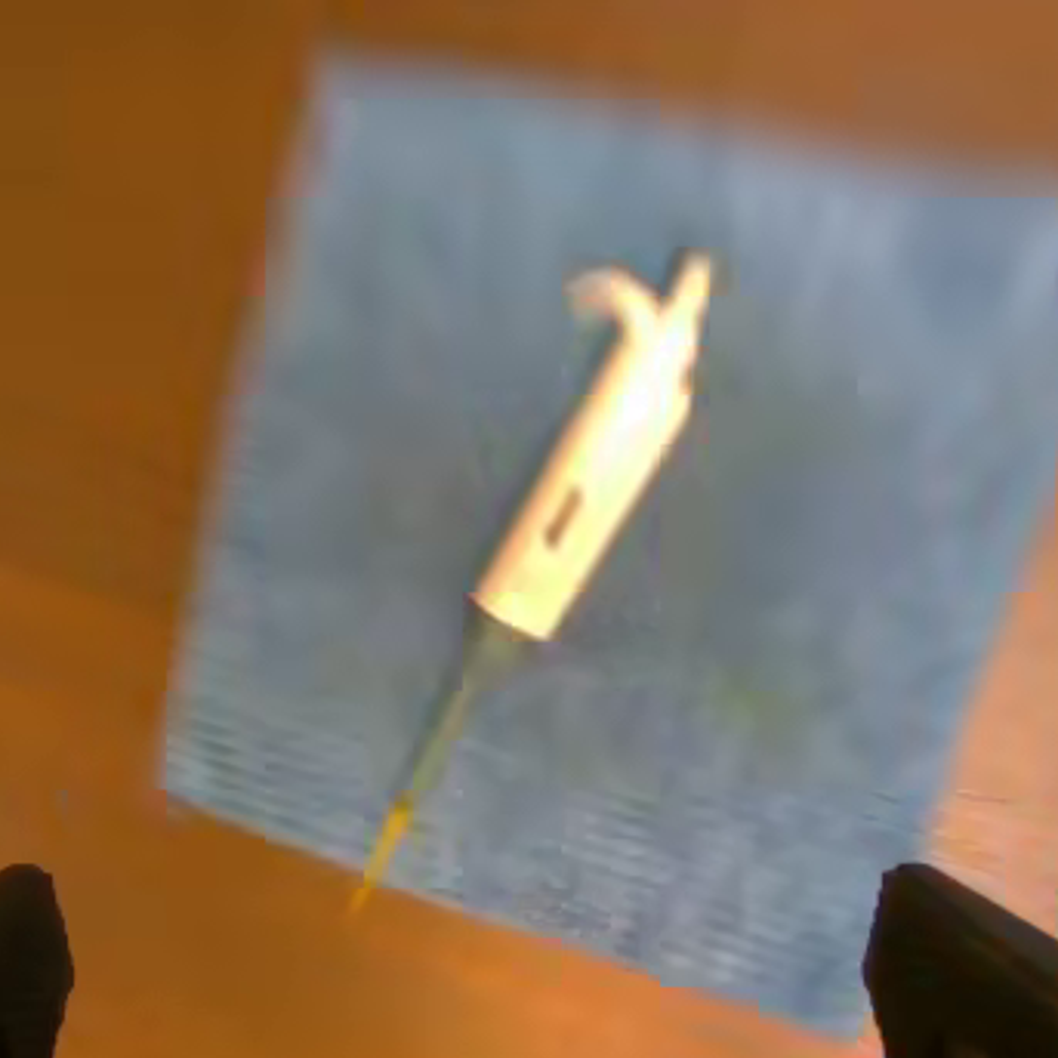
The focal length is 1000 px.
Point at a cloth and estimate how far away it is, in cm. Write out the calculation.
Position in the image: (831, 618)
Edge pixels: (506, 924), (743, 135)
Apparent span = sqrt((743 - 506)^2 + (924 - 135)^2) = 824 px
Physical span: about 26.2 cm
Depth = focal length * physical span / apparent span = 1000 * 26.2 / 824 = 31.8 cm
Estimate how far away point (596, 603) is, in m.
0.32
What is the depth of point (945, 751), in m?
0.30
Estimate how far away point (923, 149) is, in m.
0.27
